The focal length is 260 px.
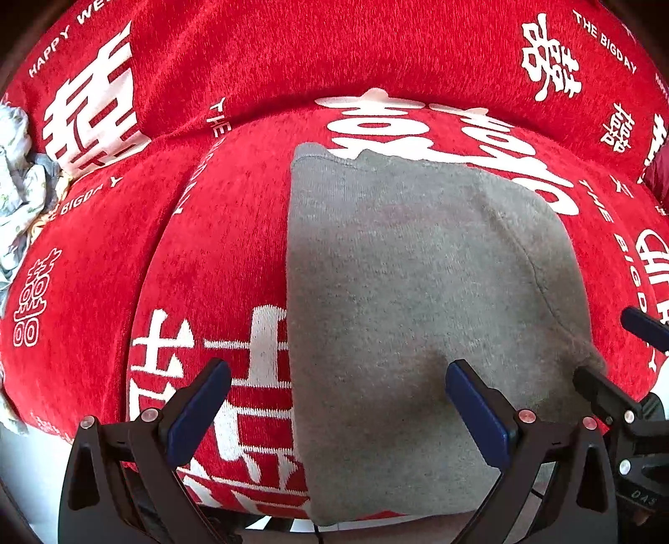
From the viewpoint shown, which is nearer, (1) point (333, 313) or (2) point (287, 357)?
(1) point (333, 313)

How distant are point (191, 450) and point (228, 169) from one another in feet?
0.991

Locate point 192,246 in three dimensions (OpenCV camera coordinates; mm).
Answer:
(-136, -36, 217)

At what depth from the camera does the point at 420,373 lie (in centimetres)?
11.4

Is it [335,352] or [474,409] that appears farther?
[335,352]

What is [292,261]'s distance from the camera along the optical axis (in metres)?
0.148

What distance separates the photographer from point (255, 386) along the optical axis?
156 millimetres

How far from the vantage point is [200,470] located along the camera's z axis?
0.144m

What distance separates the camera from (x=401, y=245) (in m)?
0.149

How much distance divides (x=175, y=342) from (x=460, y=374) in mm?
196

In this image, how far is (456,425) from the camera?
10.2cm

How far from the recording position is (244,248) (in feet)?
0.666

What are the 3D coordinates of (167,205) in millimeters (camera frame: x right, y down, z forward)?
(-223, -105, 278)

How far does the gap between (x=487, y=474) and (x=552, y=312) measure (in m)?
0.105

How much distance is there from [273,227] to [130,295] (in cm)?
17.7

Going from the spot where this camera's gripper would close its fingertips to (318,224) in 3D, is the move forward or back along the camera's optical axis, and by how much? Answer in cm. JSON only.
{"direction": "forward", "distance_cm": 2.9}

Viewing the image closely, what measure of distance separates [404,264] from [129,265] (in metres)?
0.289

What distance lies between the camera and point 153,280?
8.30 inches

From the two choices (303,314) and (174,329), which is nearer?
(303,314)

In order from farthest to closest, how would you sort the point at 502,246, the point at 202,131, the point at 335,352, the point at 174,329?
the point at 202,131
the point at 174,329
the point at 502,246
the point at 335,352

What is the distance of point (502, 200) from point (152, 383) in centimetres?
32.2

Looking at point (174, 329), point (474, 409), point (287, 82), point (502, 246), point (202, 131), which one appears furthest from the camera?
point (202, 131)

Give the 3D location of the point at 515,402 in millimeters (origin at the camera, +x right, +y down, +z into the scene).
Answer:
(96, 63, 103)

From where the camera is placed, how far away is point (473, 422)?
0.077 metres

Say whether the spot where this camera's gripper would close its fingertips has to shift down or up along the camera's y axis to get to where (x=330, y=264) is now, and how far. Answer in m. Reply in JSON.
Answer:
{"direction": "up", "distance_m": 0.046}

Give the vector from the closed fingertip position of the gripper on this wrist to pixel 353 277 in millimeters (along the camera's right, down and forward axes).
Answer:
(10, -39, 9)

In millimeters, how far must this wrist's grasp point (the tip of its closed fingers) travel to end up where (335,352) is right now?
8
